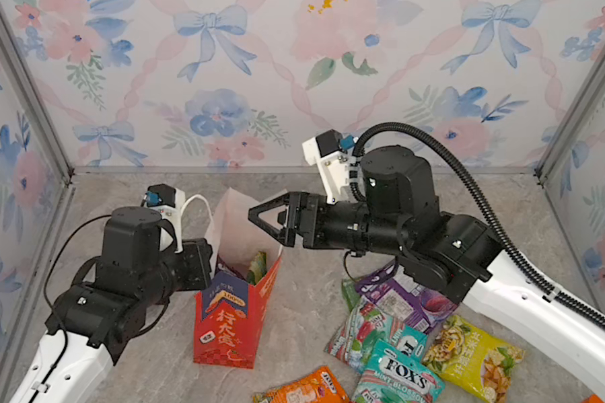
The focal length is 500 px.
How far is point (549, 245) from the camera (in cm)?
109.5
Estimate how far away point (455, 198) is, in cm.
118.2
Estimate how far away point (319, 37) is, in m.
1.004
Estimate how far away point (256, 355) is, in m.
0.931
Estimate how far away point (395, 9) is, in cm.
95.6
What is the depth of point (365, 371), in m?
0.880
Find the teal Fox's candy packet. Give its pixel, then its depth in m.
(396, 392), 0.852 m
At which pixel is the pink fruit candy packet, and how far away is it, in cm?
(361, 323), 93.4 cm
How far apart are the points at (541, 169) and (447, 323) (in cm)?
54.6
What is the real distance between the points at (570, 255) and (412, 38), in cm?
60.1
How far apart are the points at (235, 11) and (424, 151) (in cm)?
56.2
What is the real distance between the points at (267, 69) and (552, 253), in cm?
73.0
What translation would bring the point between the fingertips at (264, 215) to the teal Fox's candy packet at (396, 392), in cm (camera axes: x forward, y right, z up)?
18.0, 21.8, -29.8
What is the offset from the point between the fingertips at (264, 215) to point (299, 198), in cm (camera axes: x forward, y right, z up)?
-8.9, 4.2, 1.9
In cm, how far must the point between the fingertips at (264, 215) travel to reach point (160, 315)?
19.3
